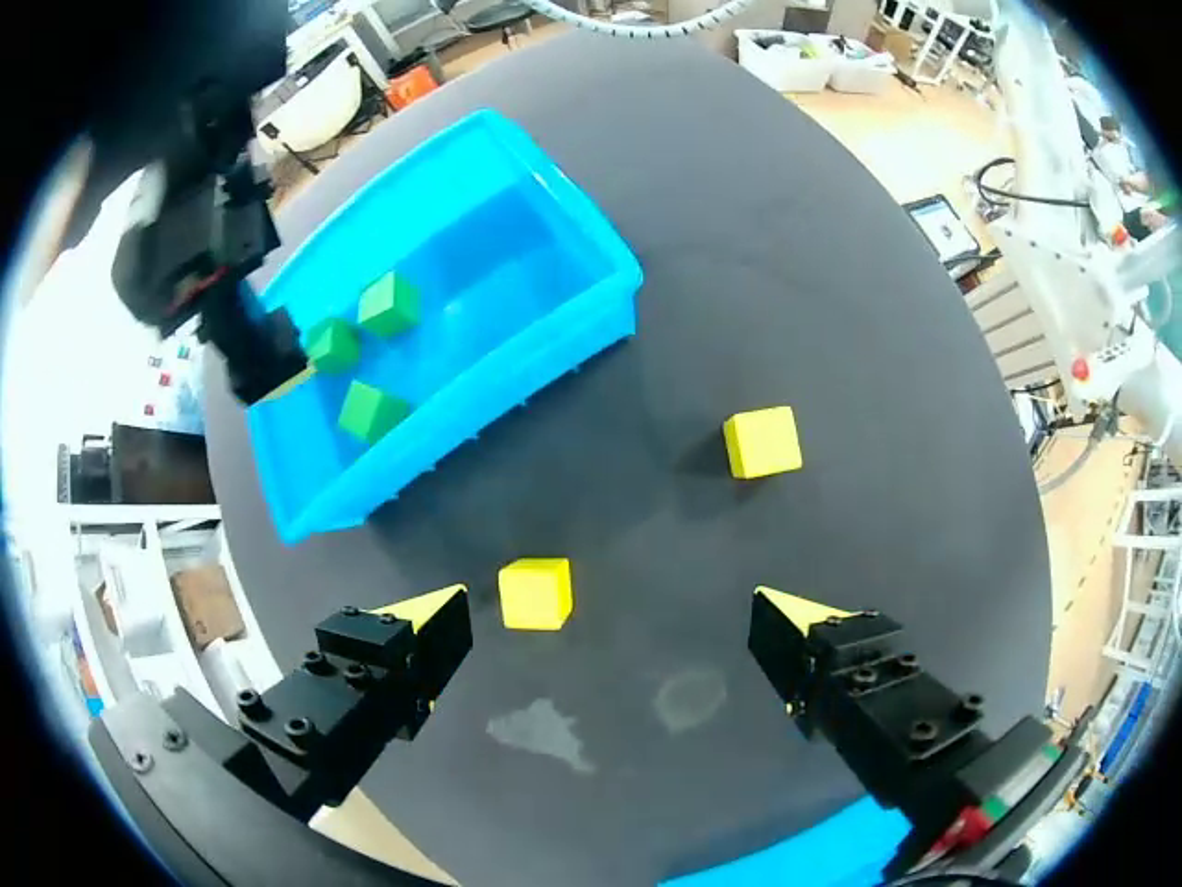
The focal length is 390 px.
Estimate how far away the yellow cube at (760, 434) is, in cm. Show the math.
Real span ≈ 2.9 cm
Opposite edges: (756, 411), (768, 473)
Apparent span = √((768 − 756)² + (473 − 411)²) = 63 px
Distance from the camera = focal length × real span ÷ apparent span = 390 × 2.9 ÷ 63 = 18.0 cm
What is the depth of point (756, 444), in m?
0.172
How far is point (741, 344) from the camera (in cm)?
20.8
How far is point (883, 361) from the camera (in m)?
0.196
